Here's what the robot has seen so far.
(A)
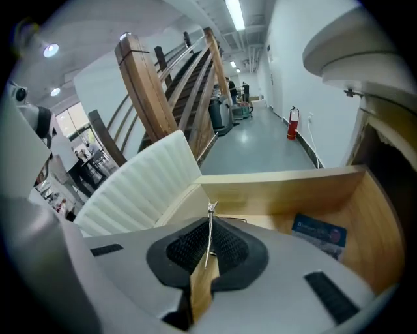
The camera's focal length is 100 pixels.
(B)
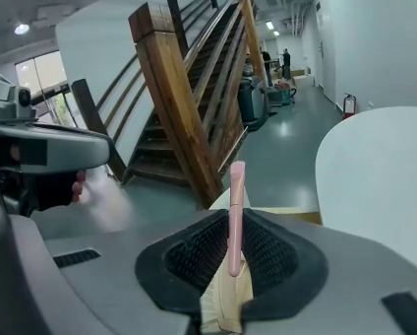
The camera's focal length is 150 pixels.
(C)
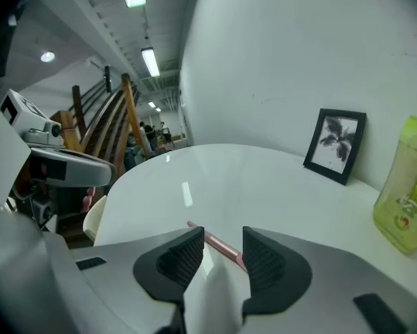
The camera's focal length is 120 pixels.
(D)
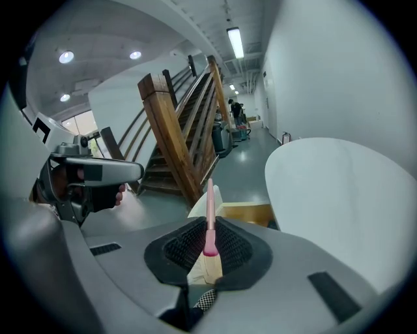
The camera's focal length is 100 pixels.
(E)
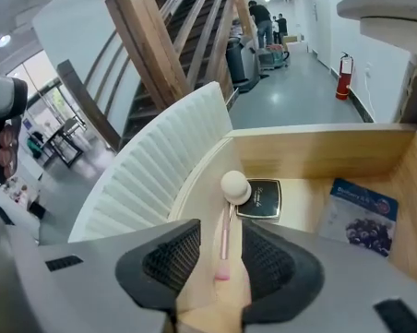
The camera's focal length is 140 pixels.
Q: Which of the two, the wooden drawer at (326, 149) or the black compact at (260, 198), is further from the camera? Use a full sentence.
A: Comparing the wooden drawer at (326, 149) with the black compact at (260, 198), the object at greater depth is the black compact.
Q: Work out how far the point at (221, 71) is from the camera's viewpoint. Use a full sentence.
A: Seen from the camera, the point at (221, 71) lies at a depth of 50.5 in.
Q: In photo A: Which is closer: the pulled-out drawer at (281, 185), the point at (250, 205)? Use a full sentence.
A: For the pulled-out drawer at (281, 185) versus the point at (250, 205), closer to the camera is the pulled-out drawer at (281, 185).
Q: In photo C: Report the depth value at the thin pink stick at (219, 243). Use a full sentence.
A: The thin pink stick at (219, 243) sits 4.8 in from the camera.
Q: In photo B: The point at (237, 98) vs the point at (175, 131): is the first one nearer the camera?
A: no
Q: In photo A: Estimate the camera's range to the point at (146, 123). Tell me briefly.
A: The point at (146, 123) sits 21.7 in from the camera.
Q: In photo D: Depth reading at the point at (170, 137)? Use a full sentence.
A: The camera's distance to the point at (170, 137) comes out to 26.6 in.
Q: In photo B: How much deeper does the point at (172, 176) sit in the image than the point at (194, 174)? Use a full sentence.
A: How much farther the point at (172, 176) is than the point at (194, 174) from the camera: 19.9 in.
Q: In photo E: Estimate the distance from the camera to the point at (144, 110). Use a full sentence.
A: Looking through the camera, the point at (144, 110) is about 65.8 in away.
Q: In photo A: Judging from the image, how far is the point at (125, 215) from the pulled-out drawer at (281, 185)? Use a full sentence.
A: The point at (125, 215) and the pulled-out drawer at (281, 185) are 6.8 in apart.
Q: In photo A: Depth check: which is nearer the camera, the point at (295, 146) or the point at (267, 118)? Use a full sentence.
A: In the comparison between the point at (295, 146) and the point at (267, 118), the closer to the camera is the point at (295, 146).
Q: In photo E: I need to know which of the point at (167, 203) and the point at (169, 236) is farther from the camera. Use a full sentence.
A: For the point at (167, 203) versus the point at (169, 236), the deeper object is the point at (167, 203).
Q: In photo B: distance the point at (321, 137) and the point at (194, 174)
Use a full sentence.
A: Taking depth into account, the point at (321, 137) and the point at (194, 174) are 59.4 in apart.
